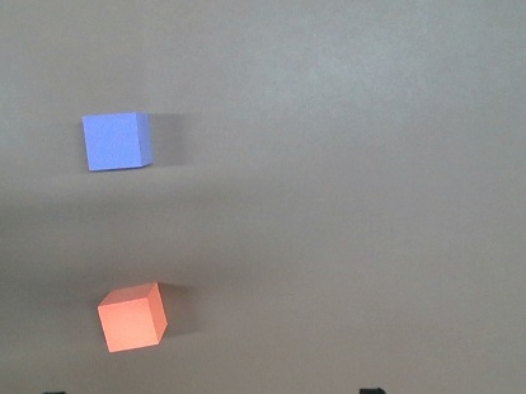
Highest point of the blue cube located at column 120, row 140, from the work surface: 6 cm
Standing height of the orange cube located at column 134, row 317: 6 cm
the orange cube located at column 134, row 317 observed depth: 58 cm
